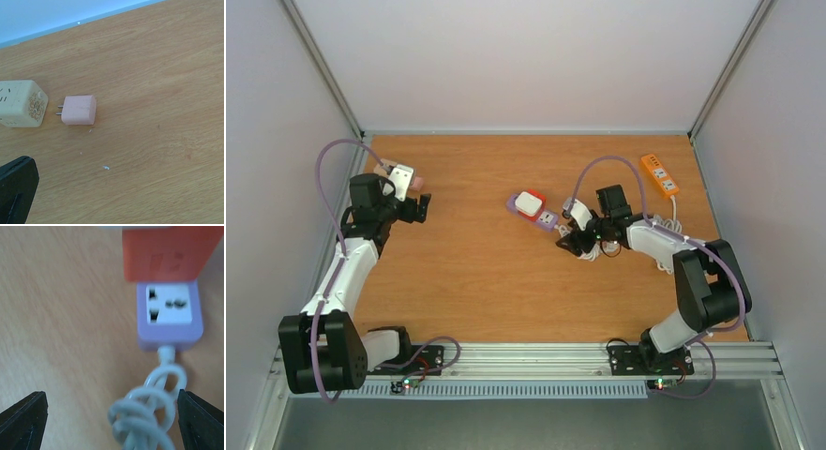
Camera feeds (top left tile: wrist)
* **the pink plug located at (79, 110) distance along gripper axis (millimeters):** 183
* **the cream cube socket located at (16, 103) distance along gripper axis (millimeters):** 171
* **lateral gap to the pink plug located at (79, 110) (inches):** left 3.1
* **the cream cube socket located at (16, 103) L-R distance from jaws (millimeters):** left 159
